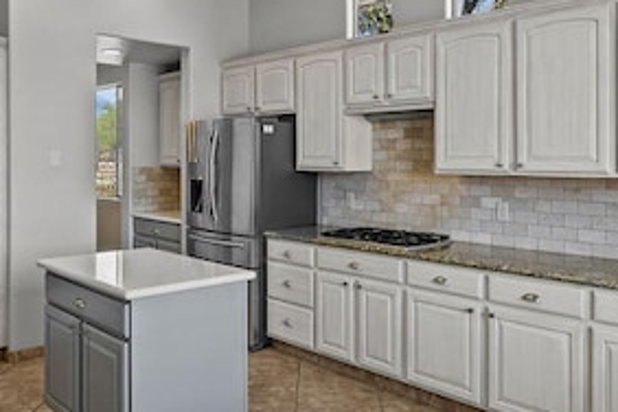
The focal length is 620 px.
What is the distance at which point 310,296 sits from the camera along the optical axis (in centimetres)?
438

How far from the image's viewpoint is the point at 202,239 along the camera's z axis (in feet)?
16.7

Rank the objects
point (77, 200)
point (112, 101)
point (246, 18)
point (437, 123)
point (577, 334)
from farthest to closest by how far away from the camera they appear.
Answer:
point (112, 101) > point (246, 18) > point (77, 200) > point (437, 123) > point (577, 334)

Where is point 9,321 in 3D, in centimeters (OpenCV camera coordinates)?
(-215, 81, 438)

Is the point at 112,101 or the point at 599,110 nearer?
the point at 599,110

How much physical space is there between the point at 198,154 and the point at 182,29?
3.79 ft

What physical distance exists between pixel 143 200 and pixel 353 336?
136 inches

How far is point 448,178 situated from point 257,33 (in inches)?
96.0

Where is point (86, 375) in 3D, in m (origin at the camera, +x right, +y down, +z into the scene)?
(-1.04, 0.78, 2.87)

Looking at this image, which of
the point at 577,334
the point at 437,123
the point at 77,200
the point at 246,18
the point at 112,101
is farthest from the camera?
the point at 112,101

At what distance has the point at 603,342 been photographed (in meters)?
2.94

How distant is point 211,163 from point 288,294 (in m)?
1.21

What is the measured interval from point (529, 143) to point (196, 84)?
9.91 ft

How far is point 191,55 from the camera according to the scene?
210 inches

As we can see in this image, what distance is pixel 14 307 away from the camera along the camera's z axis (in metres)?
4.40

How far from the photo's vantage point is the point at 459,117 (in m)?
3.78

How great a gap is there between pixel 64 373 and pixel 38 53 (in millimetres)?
2495

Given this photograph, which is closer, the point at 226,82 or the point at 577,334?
the point at 577,334

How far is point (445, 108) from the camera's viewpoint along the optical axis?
384cm

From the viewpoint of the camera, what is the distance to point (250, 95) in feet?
17.1

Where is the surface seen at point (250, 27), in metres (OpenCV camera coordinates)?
(-0.56, -1.69, 5.72)

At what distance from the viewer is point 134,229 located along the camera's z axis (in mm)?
6410
